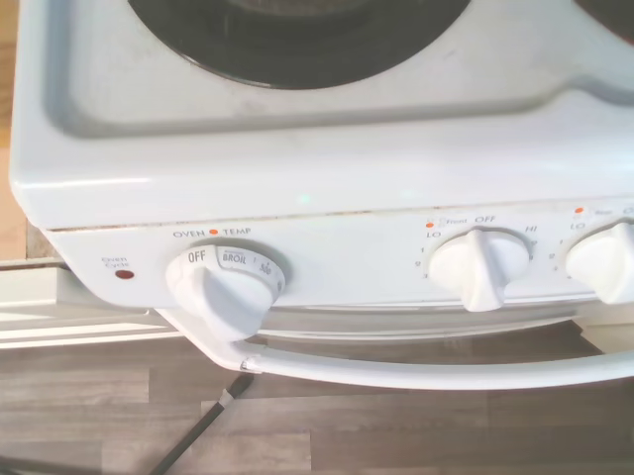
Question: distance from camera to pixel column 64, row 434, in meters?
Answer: about 1.185 m

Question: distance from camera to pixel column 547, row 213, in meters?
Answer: about 0.286 m

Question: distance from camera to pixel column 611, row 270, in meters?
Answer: about 0.298 m

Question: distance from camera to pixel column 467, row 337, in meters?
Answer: about 1.182 m

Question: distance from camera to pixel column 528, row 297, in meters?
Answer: about 0.357 m

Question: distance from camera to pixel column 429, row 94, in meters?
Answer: about 0.274 m

